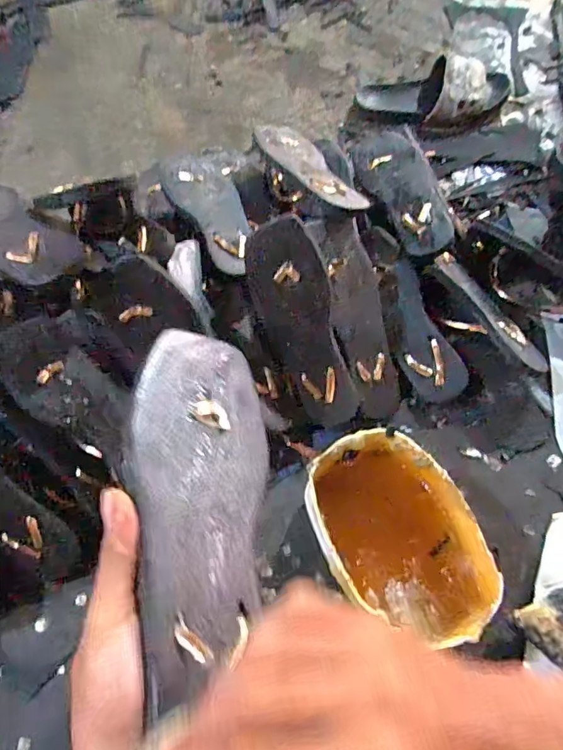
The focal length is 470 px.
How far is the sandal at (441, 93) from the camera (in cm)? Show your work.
Edge pixels: (354, 100), (510, 82)
Actual span ≈ 26.6 cm
Span in pixels = sqrt((510 - 354)^2 + (100 - 82)^2) = 157 px
Distance = focal length * actual span / span in pixels = 470 * 26.6 / 157 = 79.6 cm
